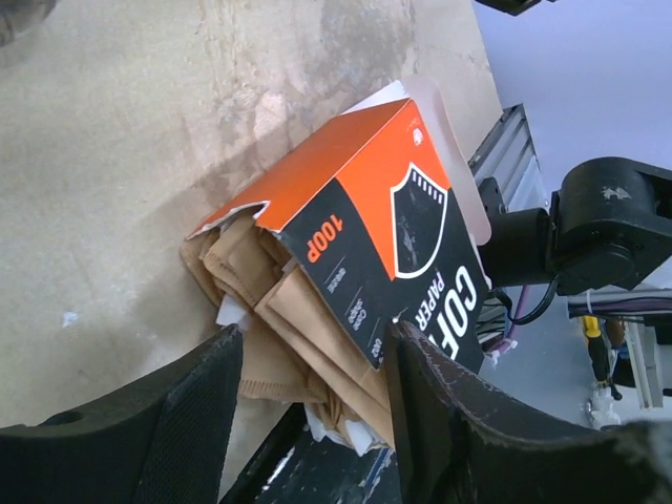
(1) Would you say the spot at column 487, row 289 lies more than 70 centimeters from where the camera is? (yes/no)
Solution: no
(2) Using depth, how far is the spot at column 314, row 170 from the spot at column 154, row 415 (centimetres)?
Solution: approximately 13.4 centimeters
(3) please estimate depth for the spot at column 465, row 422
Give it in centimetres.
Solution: approximately 7.0 centimeters
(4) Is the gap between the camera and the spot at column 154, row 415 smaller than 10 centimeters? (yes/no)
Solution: yes
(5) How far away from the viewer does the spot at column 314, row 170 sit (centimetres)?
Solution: approximately 19.4 centimeters
